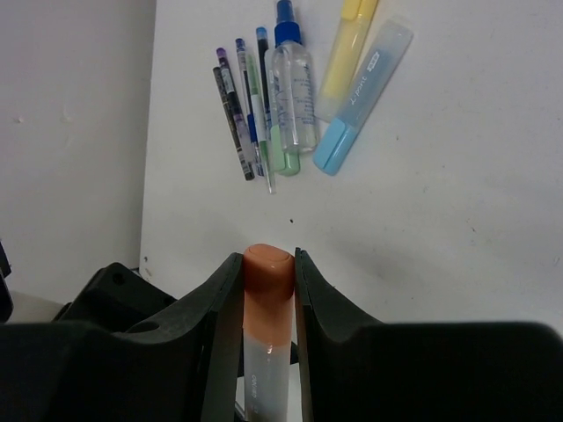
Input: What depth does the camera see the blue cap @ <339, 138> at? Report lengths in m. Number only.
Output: 0.266
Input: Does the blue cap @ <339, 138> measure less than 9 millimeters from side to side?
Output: no
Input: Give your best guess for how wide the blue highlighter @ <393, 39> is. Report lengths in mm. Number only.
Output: 20
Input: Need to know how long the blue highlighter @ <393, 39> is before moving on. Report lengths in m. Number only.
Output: 0.115
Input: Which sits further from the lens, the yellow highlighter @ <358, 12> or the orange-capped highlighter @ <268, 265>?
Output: yellow highlighter
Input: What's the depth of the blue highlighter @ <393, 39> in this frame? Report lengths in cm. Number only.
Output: 23.5
